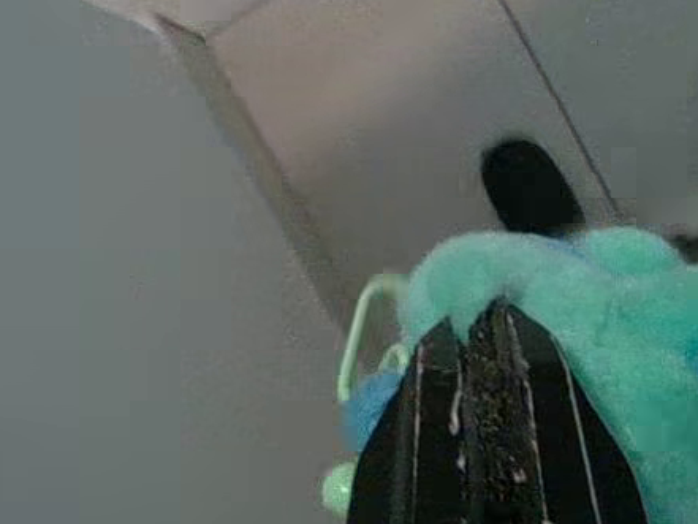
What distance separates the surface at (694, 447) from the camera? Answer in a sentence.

The estimated depth of the surface at (694, 447) from the camera is 93 millimeters.

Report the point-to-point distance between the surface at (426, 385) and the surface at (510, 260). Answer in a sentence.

From the surface at (426, 385) to the surface at (510, 260) it is 42 millimeters.

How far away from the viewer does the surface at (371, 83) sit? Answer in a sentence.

Measured from the camera, the surface at (371, 83) is 634 millimeters away.

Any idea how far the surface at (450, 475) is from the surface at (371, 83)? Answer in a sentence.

The vector from the surface at (450, 475) to the surface at (371, 83) has a length of 593 millimeters.

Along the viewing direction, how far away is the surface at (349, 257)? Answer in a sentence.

Seen from the camera, the surface at (349, 257) lies at a depth of 661 millimeters.

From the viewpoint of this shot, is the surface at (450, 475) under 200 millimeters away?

yes

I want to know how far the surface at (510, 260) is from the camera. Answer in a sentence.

The distance from the camera to the surface at (510, 260) is 124 millimeters.

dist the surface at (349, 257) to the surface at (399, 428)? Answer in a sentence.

The segment joining the surface at (349, 257) and the surface at (399, 428) has a length of 577 millimeters.

